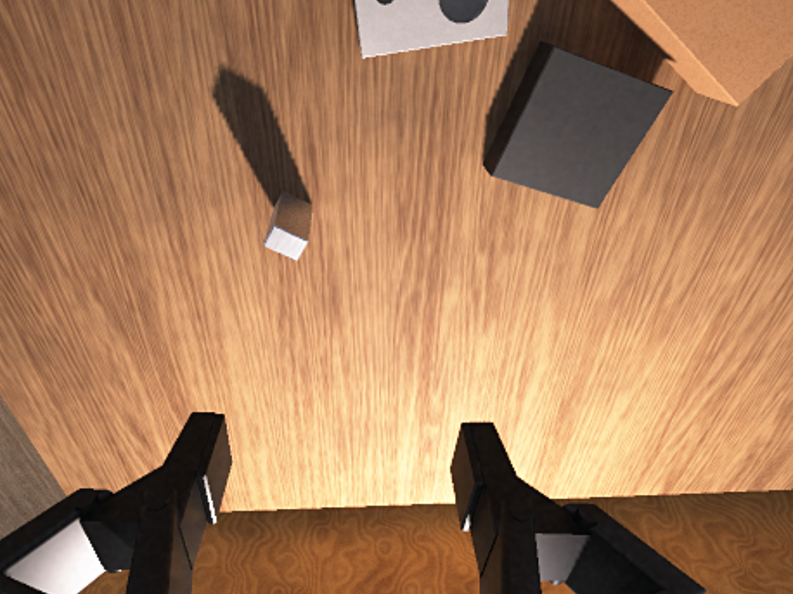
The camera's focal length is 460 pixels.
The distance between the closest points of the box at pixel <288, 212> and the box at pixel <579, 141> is 11cm.
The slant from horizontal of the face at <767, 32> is 0 degrees.
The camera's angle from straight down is 36 degrees.
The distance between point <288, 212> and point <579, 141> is 17cm.
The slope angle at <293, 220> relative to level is 90 degrees.
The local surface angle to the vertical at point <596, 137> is 90 degrees.
